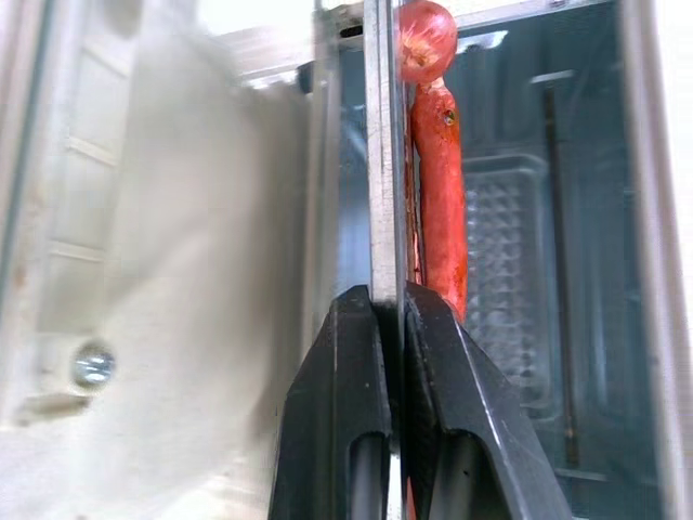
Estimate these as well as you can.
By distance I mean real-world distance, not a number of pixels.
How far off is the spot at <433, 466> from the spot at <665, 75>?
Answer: About 173 millimeters.
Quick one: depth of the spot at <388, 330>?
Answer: About 76 millimeters.
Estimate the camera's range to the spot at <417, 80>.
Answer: About 141 millimeters.
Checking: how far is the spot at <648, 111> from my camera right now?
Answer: About 158 millimeters.
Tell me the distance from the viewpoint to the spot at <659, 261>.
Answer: About 155 millimeters.
